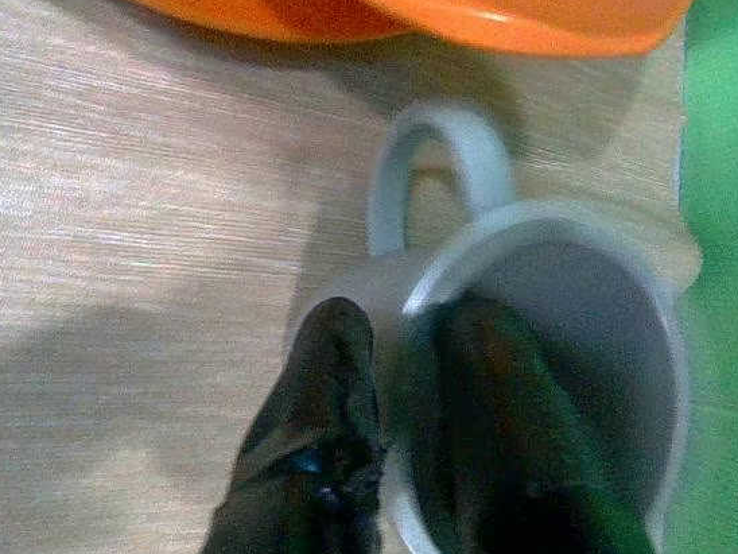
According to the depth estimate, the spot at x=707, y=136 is 22.2 cm from the camera.
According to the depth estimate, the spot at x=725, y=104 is 21.6 cm from the camera.
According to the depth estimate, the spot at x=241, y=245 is 15.4 cm from the camera.
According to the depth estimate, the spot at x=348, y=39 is 15.6 cm from the camera.
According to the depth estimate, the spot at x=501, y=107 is 19.1 cm from the camera.
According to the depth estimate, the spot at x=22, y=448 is 13.3 cm from the camera.
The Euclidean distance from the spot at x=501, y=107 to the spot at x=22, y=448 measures 17.7 cm.
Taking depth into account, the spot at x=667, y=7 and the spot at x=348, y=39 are 8.3 cm apart.
